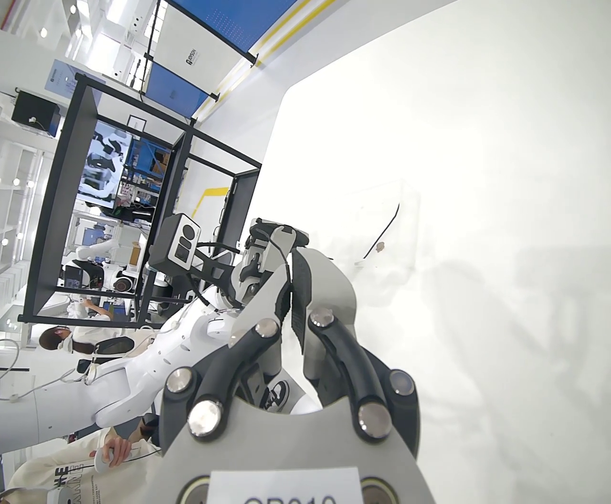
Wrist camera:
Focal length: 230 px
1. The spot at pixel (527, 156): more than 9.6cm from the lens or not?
Yes.
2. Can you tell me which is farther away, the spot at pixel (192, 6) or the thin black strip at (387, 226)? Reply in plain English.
Ranking the spot at pixel (192, 6) and the thin black strip at (387, 226) by depth, the farther comes out as the spot at pixel (192, 6).
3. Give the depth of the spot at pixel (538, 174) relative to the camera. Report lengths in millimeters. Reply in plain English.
From where the picture was taken, the spot at pixel (538, 174) is about 190mm away.
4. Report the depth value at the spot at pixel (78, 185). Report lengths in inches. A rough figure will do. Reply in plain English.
The depth of the spot at pixel (78, 185) is 32in.
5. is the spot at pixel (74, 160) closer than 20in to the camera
No.
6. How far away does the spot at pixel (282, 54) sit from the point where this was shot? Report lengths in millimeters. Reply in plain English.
Looking through the camera, the spot at pixel (282, 54) is about 2229mm away.
